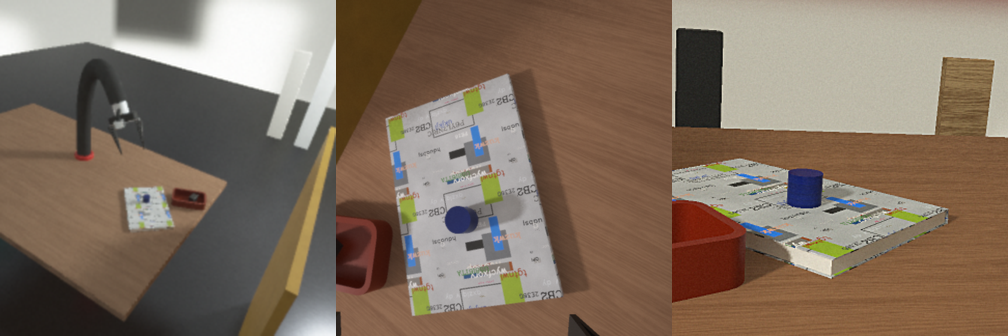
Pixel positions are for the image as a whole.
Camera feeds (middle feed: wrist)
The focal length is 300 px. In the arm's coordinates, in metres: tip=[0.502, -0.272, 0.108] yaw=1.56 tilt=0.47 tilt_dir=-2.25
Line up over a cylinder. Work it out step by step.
Cylinder: at (461, 219)
Where the gripper would land: (530, 264)
Offset right in the image ≈ -0.065 m
Offset up in the image ≈ 0.043 m
Image right, in the arm's axes = (cos(yaw), sin(yaw)) = (cos(1.56), sin(1.56)) = (0.011, 1.000)
Image up, in the arm's axes = (-sin(yaw), cos(yaw)) = (-1.000, 0.011)
Move = offset right * image right + offset up * image up = -0.065 * (0.011, 1.000) + 0.043 * (-1.000, 0.011) = (-0.044, -0.065) m
New position = tip + move = (0.502, -0.272) + (-0.044, -0.065) = (0.458, -0.337) m
Distance to move = sqrt((-0.044)^2 + (-0.065)^2) = 0.078 m
Lined up before moving (within 0.02 m)? 0.078 >= 0.02, so no
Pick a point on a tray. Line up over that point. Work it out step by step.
Tray: at (348, 258)
Where the gripper would land: (530, 264)
Offset right in the image ≈ -0.236 m
Offset up in the image ≈ -0.006 m (measured in the arm's xy plane; from this camera angle, the point appears above the landing spot)
Image right, in the arm's axes = (cos(yaw), sin(yaw)) = (cos(1.56), sin(1.56)) = (0.011, 1.000)
Image up, in the arm's axes = (-sin(yaw), cos(yaw)) = (-1.000, 0.011)
Move = offset right * image right + offset up * image up = -0.236 * (0.011, 1.000) + (-0.006) * (-1.000, 0.011) = (0.003, -0.236) m
New position = tip + move = (0.502, -0.272) + (0.003, -0.236) = (0.505, -0.508) m
Distance to move = sqrt(0.003^2 + (-0.236)^2) = 0.236 m
Lined up before moving (within 0.02 m)? 0.236 >= 0.02, so no
